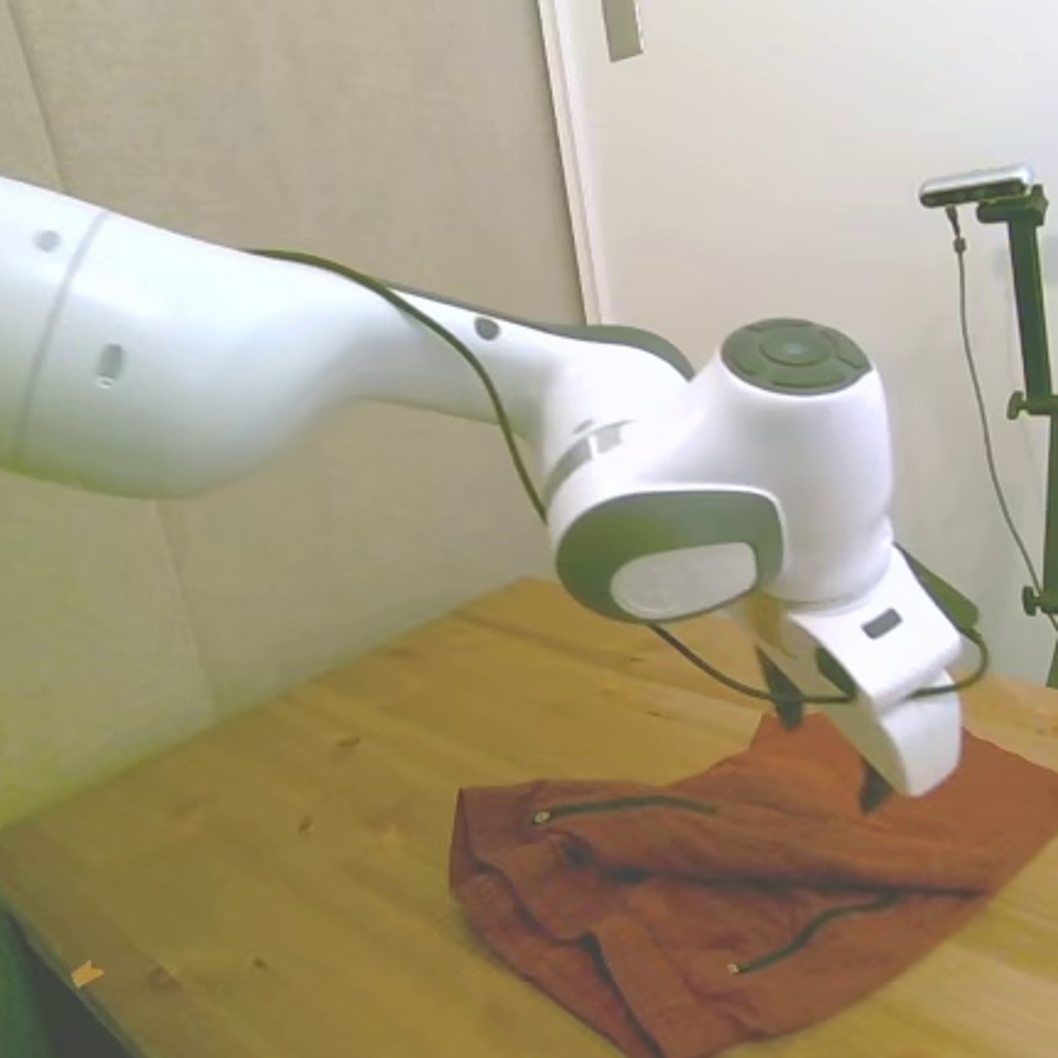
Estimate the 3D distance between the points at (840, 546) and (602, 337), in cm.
17.5
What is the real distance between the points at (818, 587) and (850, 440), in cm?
9.2
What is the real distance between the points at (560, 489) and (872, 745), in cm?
23.5
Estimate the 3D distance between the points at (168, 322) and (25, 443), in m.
0.074
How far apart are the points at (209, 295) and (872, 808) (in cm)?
49.5
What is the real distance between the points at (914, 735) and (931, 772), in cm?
3.6
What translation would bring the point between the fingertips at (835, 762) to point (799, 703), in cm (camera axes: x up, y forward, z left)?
3.8, 1.2, 2.4
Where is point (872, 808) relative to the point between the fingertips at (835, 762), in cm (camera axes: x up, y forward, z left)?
-1.7, -4.4, -1.6
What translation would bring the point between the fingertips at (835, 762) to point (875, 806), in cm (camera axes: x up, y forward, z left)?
-1.5, -4.5, -1.8
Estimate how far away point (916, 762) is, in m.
0.513
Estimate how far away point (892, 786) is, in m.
0.623
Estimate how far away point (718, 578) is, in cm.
45.7
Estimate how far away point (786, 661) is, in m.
0.609
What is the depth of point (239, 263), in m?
0.393
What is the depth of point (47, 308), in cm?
34.0
